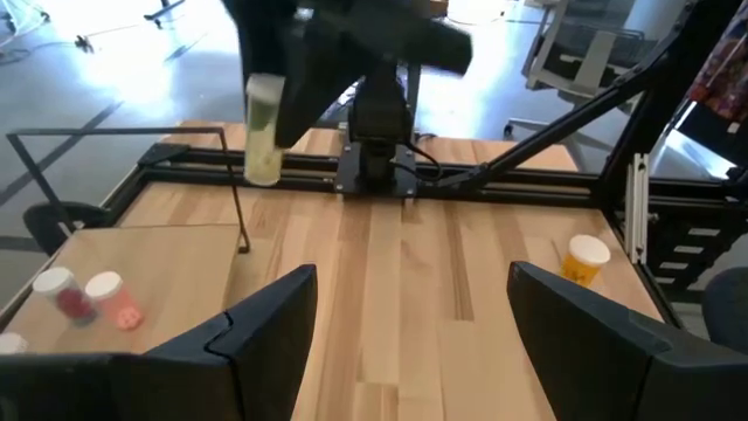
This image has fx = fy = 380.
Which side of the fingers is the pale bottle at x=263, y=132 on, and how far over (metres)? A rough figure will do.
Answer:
left by 0.08 m
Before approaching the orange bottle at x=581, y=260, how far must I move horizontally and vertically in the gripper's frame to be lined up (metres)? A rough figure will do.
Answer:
right by 0.23 m, down by 0.14 m
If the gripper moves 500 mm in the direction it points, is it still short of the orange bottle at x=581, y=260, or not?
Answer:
no
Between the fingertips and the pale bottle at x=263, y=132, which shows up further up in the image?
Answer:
the pale bottle at x=263, y=132
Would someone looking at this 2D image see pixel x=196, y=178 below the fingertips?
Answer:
no
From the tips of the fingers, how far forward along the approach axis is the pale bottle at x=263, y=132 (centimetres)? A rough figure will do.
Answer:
12 cm
